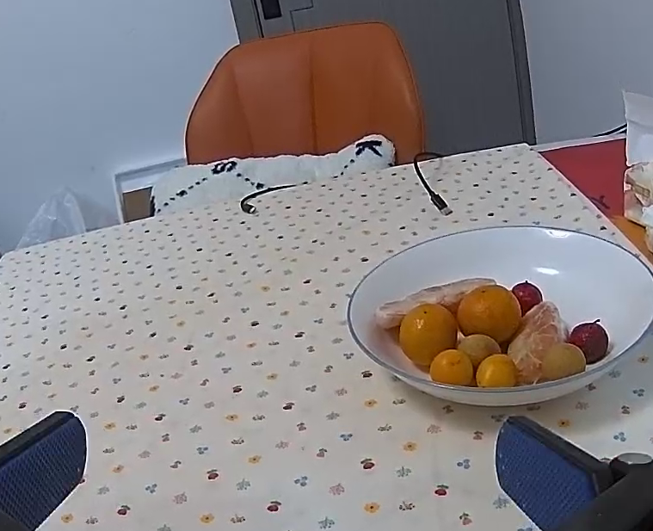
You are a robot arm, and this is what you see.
nearest to cam (the spot at column 237, row 507|the spot at column 110, row 447):
the spot at column 237, row 507
closer one (the spot at column 526, row 396, the spot at column 191, row 64):
the spot at column 526, row 396
depth margin the spot at column 478, row 211 over the spot at column 281, row 311:
0.113 m
3D dist the spot at column 526, row 396 to the spot at column 478, row 211:
0.334 m
the spot at column 311, row 299 depth value:
0.529 m
